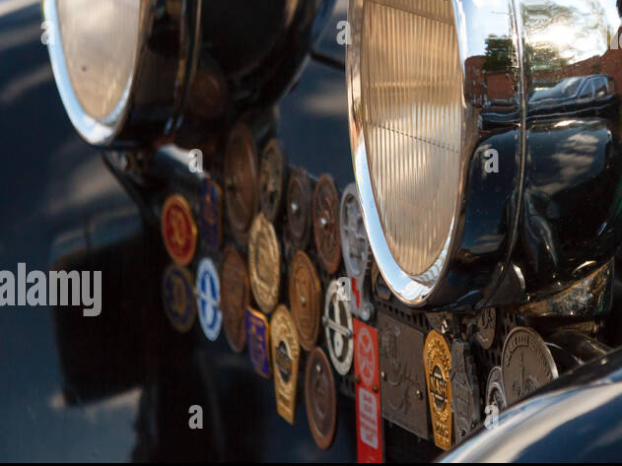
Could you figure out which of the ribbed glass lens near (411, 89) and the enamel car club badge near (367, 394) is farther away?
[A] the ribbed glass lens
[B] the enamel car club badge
[B]
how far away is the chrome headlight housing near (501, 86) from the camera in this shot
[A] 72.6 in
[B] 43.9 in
[B]
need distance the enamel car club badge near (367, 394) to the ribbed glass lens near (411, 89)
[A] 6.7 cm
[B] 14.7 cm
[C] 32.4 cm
[C]
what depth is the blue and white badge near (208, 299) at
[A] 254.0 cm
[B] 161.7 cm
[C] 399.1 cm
[B]
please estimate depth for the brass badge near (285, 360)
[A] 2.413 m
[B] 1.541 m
[B]
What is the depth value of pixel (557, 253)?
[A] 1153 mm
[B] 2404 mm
[A]
